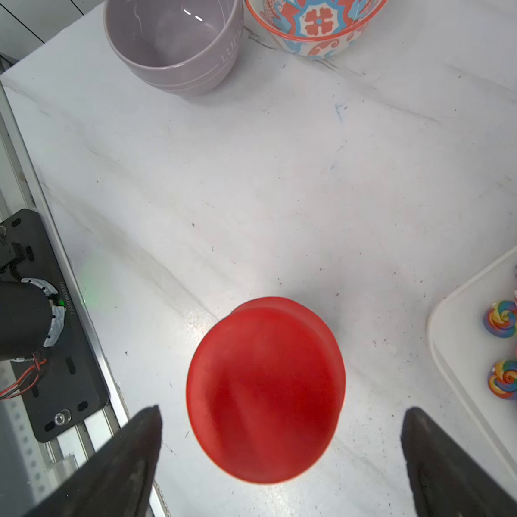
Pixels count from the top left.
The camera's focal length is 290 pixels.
**Question:** In the wrist-mounted camera's picture, how far above or below the tool's aim does the lilac bowl @ (175, 42) appear (mm)? Count down as positive.
**Answer:** -136

**Question:** From the wrist camera, does the lilac bowl @ (175, 42) show up left or right of the gripper?
**Answer:** left

**Question:** Looking at the image, how far left or right of the fingertips is the white tray @ (462, 356) (mm)? Use signs: + is right.
**Answer:** 139

**Question:** Would the hand remain short of the white tray @ (462, 356) following a 80 millimetres forward move along its axis?
**Answer:** yes

**Question:** Tell me whether the jaws would still fall short of the lilac bowl @ (175, 42) once pushed 170 millimetres along their axis.
**Answer:** yes

